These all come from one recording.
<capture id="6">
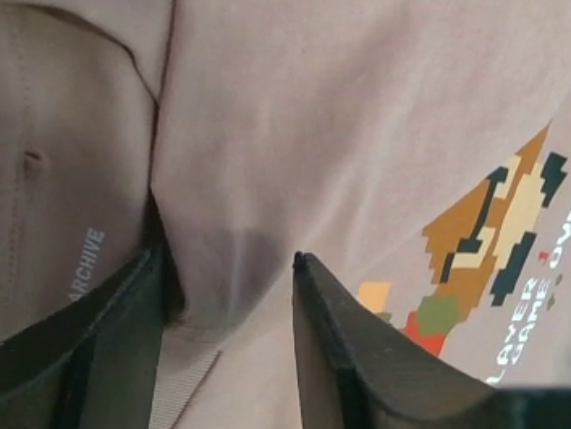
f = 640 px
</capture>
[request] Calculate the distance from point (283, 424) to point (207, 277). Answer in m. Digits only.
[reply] 0.093
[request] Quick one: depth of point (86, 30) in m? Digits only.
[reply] 0.124
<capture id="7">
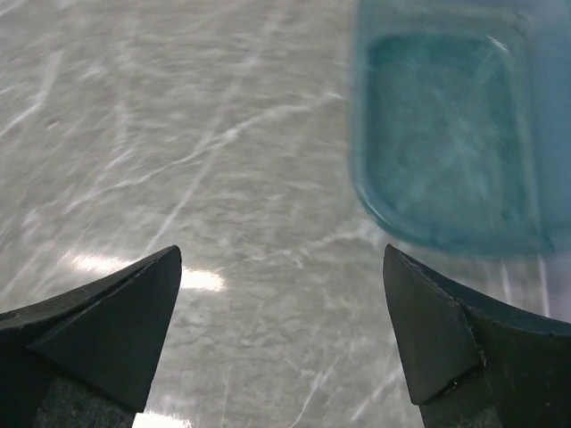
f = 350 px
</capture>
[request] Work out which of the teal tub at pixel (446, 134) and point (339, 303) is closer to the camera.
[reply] point (339, 303)
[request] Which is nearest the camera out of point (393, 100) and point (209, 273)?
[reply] point (209, 273)
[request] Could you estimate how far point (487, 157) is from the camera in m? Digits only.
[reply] 0.425
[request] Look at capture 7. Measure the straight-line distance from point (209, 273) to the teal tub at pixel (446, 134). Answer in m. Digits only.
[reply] 0.332
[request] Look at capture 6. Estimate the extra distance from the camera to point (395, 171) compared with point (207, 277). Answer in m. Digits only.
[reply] 0.037
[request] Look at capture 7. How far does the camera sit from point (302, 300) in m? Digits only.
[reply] 0.368
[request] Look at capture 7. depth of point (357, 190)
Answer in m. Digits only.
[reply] 0.411
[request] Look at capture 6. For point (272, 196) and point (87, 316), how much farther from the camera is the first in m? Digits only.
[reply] 0.071
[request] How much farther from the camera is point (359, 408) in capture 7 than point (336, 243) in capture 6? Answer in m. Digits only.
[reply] 0.141
